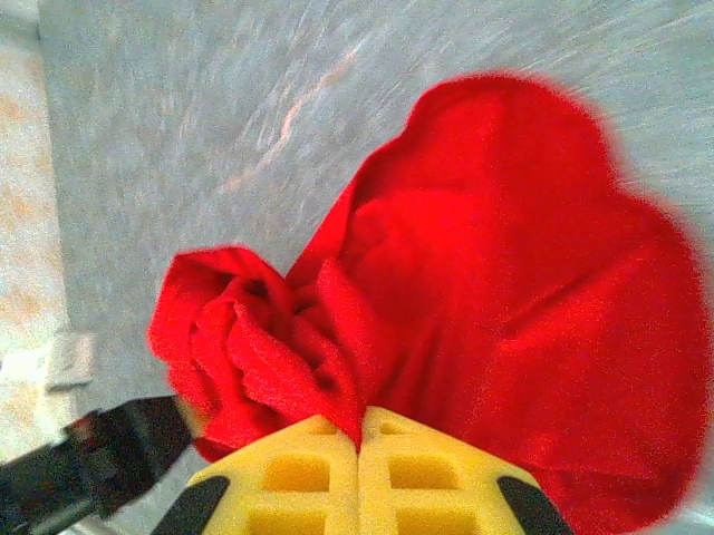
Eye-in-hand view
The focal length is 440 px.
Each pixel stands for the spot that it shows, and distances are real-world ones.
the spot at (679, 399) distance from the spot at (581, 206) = 0.099 meters
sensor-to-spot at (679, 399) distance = 0.194 meters
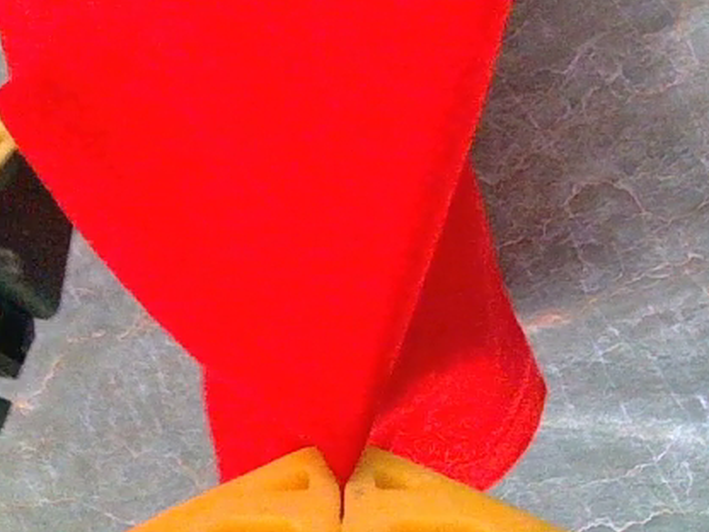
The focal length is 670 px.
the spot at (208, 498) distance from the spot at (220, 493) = 0.002 meters
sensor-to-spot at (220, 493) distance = 0.078 meters
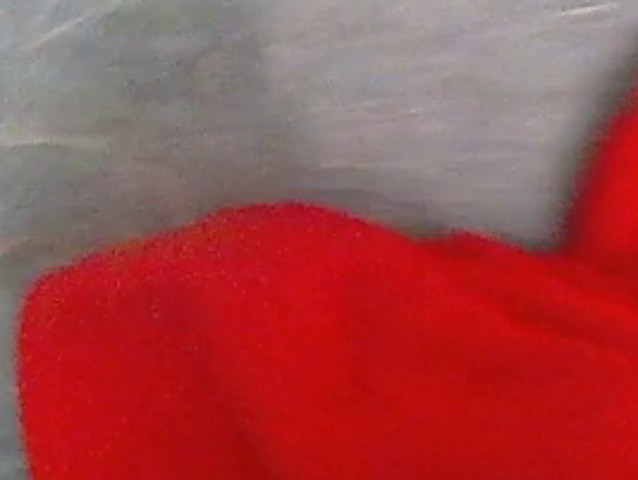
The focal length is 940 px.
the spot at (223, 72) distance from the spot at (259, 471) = 0.069 meters
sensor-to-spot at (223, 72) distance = 0.167 meters
